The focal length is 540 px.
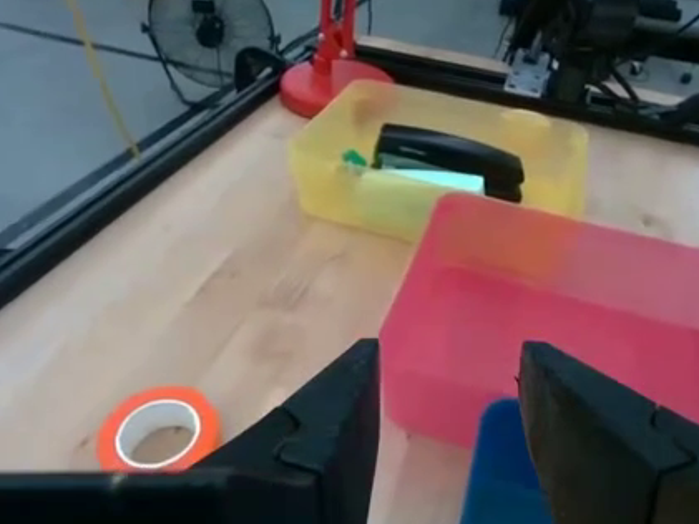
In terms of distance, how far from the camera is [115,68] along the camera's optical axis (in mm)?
2897

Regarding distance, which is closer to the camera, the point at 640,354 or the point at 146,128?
the point at 640,354

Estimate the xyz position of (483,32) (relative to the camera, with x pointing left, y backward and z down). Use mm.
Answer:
(-862, -3355, -1467)

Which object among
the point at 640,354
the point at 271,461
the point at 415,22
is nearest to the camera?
the point at 271,461

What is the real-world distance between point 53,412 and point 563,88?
667 mm

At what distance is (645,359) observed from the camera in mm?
377

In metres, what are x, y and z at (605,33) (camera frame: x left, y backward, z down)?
(-0.317, -0.638, -0.283)

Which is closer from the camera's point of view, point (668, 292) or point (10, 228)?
point (668, 292)

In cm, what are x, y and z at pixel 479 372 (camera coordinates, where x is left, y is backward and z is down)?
(-9.0, -36.5, 7.6)

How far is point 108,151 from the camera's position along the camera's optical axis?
2256mm

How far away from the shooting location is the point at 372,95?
1.944 feet

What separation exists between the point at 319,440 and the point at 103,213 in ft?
1.50

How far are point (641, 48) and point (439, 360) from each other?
80.4 cm

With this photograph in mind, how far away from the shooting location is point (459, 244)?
43.7 centimetres

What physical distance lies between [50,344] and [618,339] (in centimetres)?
40.4

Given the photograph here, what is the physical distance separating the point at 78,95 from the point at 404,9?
2169 mm

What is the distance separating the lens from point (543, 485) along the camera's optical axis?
90 millimetres

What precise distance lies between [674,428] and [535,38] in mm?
887

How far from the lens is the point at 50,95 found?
262.6 cm

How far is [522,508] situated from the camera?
288 mm

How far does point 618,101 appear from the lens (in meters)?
0.69

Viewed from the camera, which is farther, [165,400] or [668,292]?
[668,292]

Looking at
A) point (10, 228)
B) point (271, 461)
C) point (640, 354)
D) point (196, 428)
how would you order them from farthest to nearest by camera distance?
point (10, 228) → point (640, 354) → point (196, 428) → point (271, 461)
